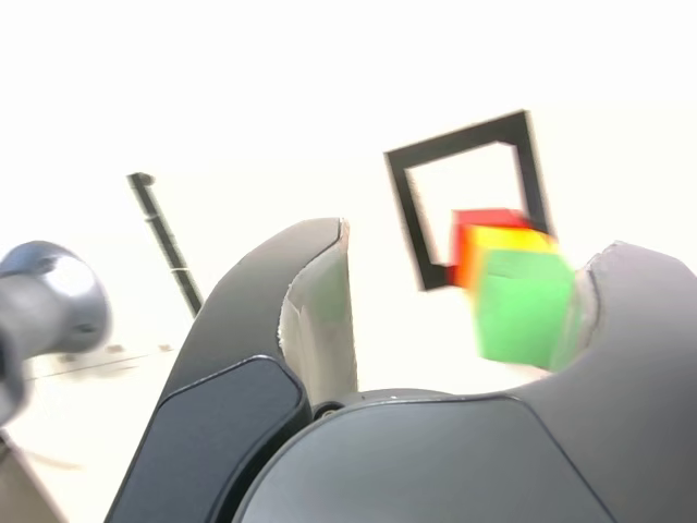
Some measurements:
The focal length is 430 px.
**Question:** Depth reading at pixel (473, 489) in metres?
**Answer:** 0.049 m

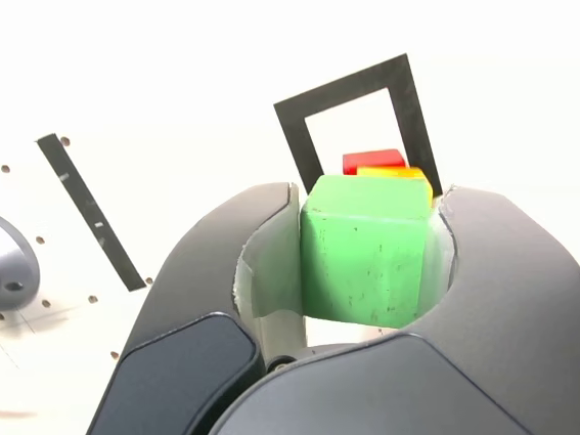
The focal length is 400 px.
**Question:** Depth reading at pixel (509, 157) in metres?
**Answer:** 0.281 m

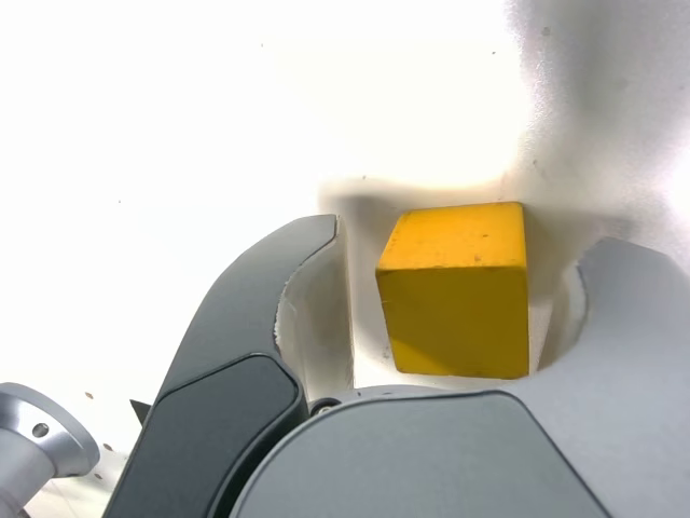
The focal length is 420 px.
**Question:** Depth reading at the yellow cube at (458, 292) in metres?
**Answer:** 0.114 m

